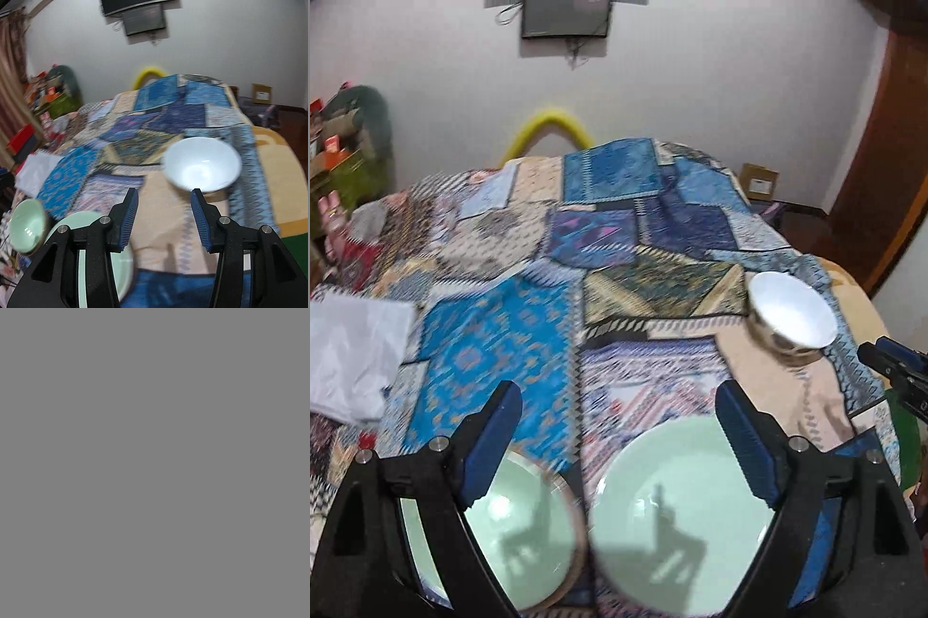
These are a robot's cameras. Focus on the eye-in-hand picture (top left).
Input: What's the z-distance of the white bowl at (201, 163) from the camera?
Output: around 0.31 m
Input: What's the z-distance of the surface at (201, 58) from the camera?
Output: around 1.20 m
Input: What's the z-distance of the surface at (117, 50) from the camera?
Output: around 1.24 m
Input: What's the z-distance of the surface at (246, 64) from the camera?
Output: around 1.11 m
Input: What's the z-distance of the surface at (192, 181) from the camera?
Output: around 0.29 m
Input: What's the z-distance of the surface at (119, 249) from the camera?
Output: around 0.06 m
